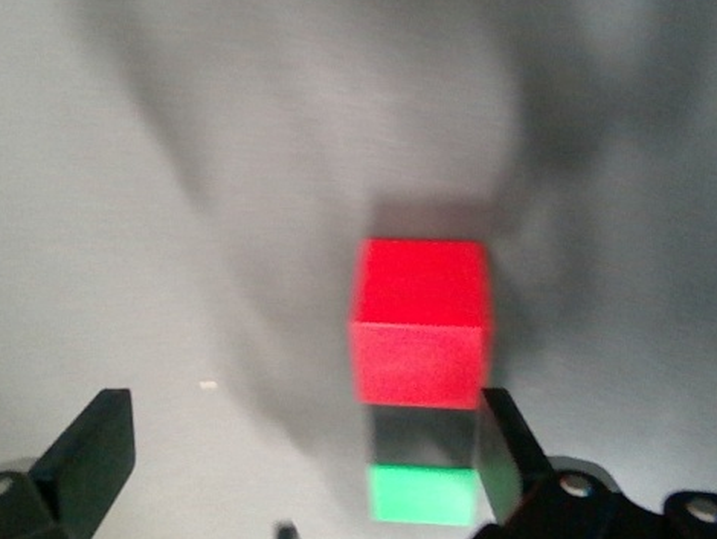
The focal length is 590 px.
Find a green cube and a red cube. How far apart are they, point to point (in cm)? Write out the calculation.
Green cube: pixel (408, 493), depth ≈ 22.7 cm
Red cube: pixel (421, 329), depth ≈ 14.8 cm
Offset across the image ≈ 8.2 cm
Depth offset = 22.7 - 14.8 = 7.9 cm
Straight-line distance = √(offset across the image² + depth offset²) = √(8.2² + 7.9²) = 11.4 cm
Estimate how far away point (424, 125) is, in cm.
15.3
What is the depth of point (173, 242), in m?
0.18
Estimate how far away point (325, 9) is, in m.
0.14
